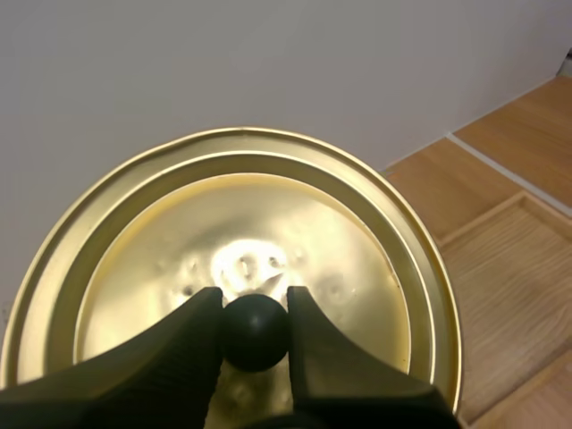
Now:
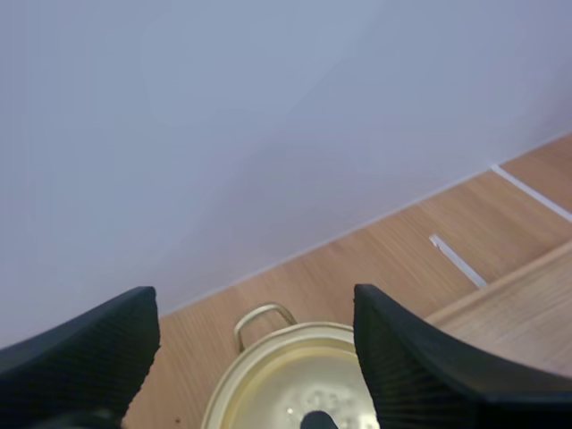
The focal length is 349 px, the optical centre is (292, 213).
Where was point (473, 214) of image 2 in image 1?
[428, 180]
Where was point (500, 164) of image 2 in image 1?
[454, 132]
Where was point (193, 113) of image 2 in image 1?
[156, 106]
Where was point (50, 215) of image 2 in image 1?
[36, 206]
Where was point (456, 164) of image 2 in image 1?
[411, 134]
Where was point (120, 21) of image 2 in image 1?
[80, 29]
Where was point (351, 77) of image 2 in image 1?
[299, 62]
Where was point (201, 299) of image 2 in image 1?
hidden
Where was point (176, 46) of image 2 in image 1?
[134, 46]
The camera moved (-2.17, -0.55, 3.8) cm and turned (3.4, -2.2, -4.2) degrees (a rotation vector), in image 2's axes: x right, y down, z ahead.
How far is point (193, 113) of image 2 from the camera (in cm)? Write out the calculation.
In image 1: (156, 106)
Lens distortion: small
Without the rotation = (156, 106) rotated by (-3.4, 2.2, 4.2) degrees = (180, 121)
Parallax in x = 180 - 193 = -13 px
Pixels from centre = 180 - 292 = -112 px
Depth = (focal length * move right - pixels from centre * move ahead) / parallax = (349 * (-2.17) - (-112) * 3.8) / (-13) = (-757.33 - (-425.6)) / (-13) = -331.73 / (-13) = 25.5 cm
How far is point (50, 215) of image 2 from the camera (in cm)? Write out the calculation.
In image 1: (36, 206)
Lens distortion: small
Without the rotation = (36, 206) rotated by (-3.4, 2.2, 4.2) degrees = (57, 209)
Parallax in x = 57 - 50 = 7 px, too small to triangulate
Depth by eye ≈ 25.9 cm
